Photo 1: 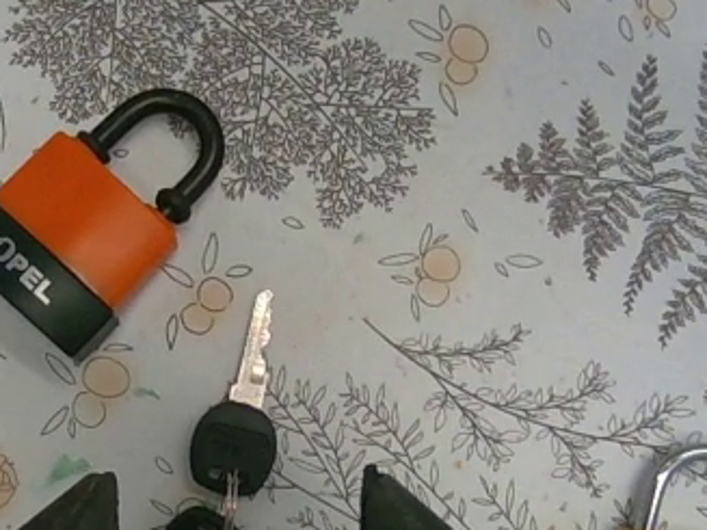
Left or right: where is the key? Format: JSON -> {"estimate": "left"}
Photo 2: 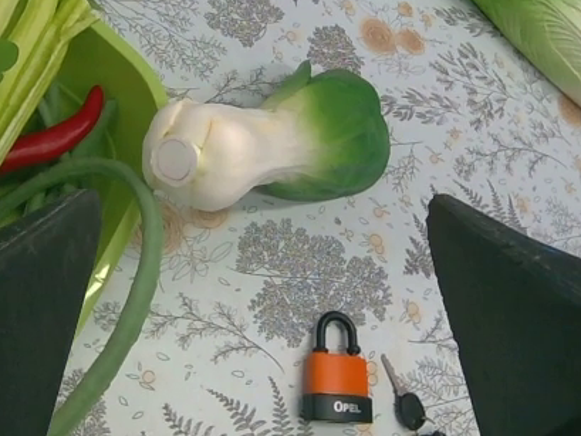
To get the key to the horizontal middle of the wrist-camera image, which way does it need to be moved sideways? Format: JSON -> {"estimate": "left"}
